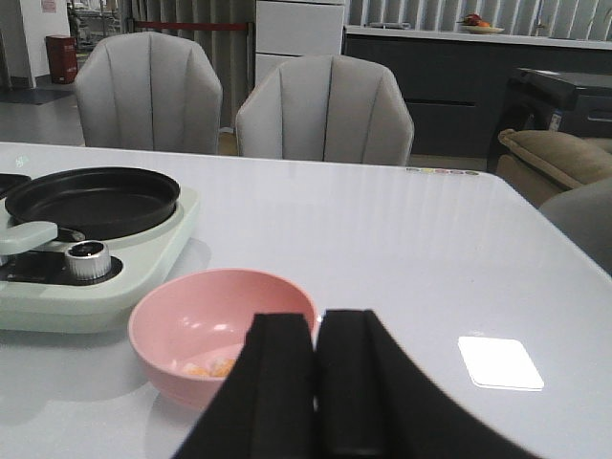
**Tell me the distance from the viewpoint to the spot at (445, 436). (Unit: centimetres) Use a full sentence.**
Seen from the camera, the spot at (445, 436) lies at a depth of 6.8 cm.

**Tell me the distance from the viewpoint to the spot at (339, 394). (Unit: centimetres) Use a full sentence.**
Seen from the camera, the spot at (339, 394) lies at a depth of 8.5 cm.

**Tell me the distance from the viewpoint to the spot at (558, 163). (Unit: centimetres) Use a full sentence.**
Seen from the camera, the spot at (558, 163) lies at a depth of 135.4 cm.

